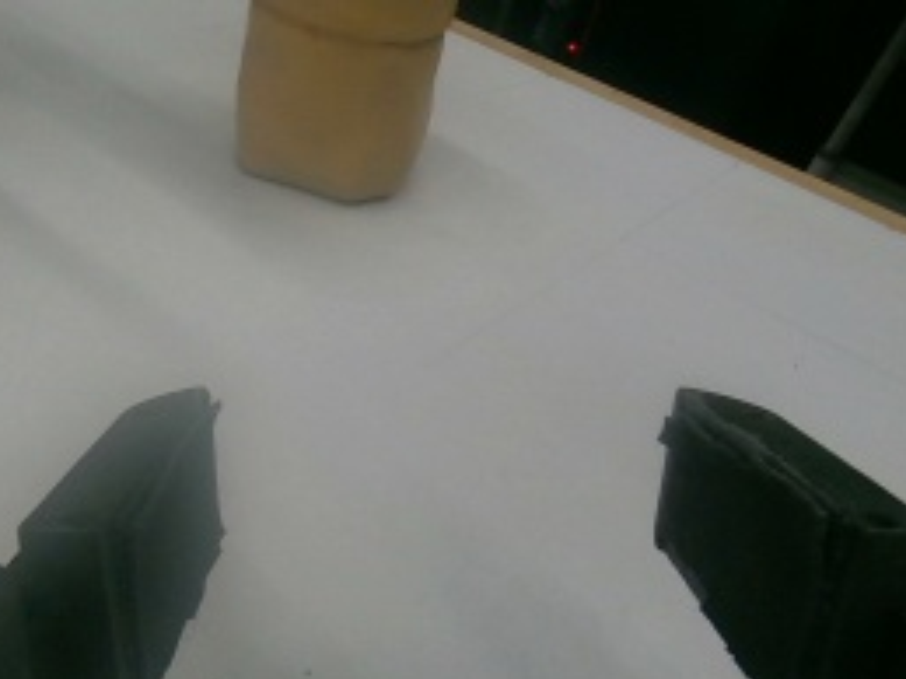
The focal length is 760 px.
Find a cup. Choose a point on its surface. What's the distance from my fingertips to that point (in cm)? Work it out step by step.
Where the fingertips would meet: pixel (440, 463), depth ~ 11.2 cm
Cup: pixel (341, 89), depth ~ 24.3 cm
Ahead = object depth - fingertip depth = 24.3 - 11.2 = 13.1 cm
Right of the fingertips ~ -2.1 cm
Down from the fingertips ~ -11.2 cm
Straight-line distance = sqrt(ahead**2 + right**2 + down**2) = sqrt(13.1**2 + (-2.1)**2 + (-11.2)**2) = 17.4 cm
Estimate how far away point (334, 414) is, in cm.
19.0
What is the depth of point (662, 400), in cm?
22.3
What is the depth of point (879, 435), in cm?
23.3
